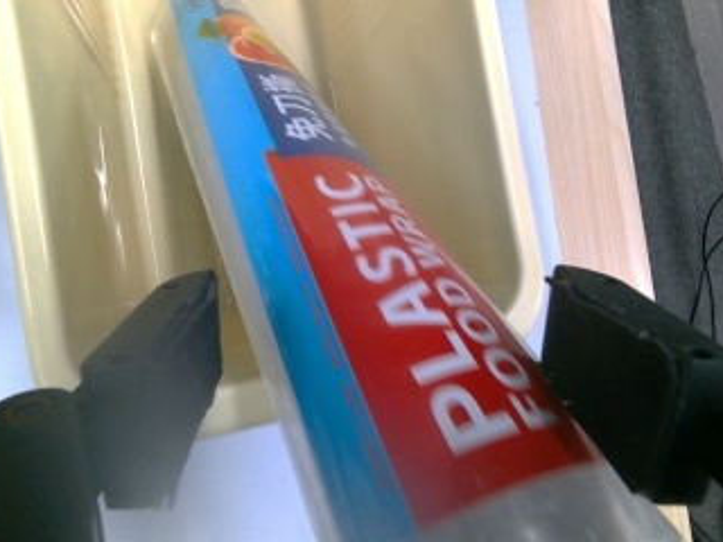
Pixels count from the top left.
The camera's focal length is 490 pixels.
What distance is the tub located at 66,226 from the camera at in cm? Digits only. 14.9
Where in the image do you see any box, and how far from the camera (in cm)? 371,339, 8.7 centimeters
